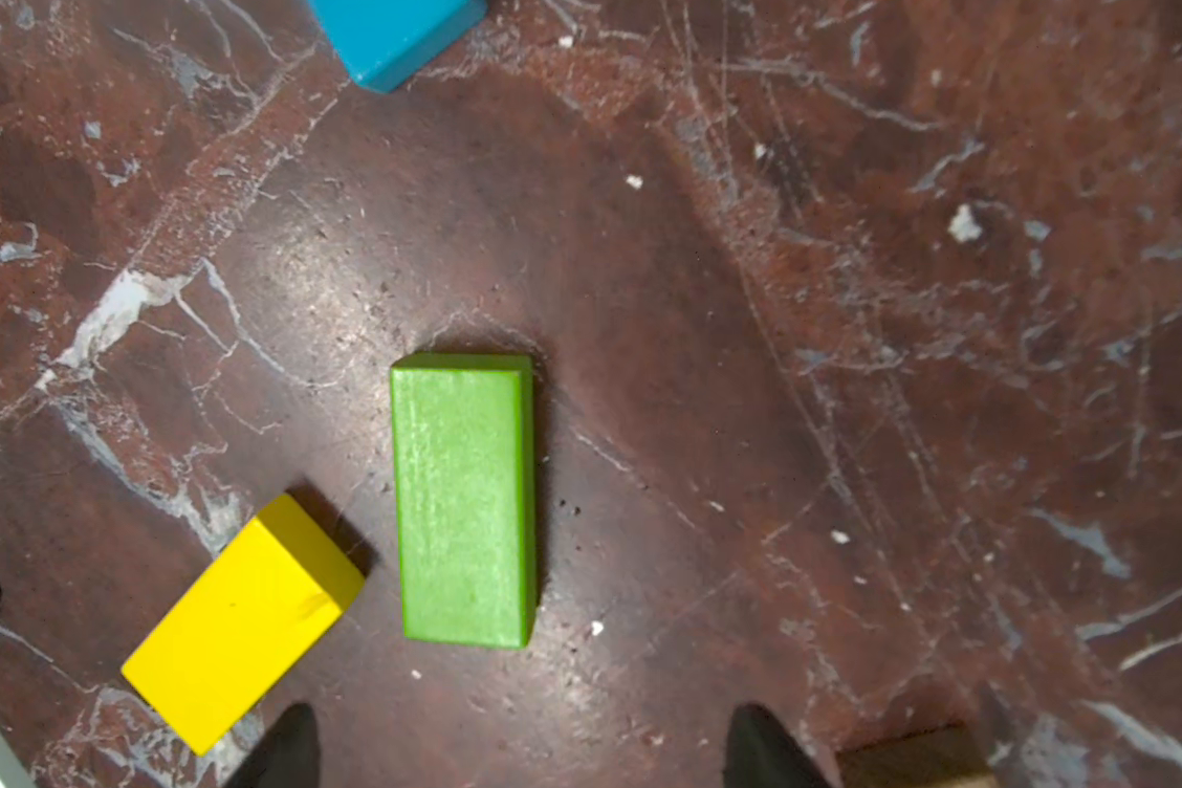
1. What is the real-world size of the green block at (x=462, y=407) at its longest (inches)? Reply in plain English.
around 2.4 inches
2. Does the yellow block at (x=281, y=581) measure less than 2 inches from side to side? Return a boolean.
true
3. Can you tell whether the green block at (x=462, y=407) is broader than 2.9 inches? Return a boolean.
false
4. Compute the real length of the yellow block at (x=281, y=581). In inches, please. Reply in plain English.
Somewhere around 2.5 inches.
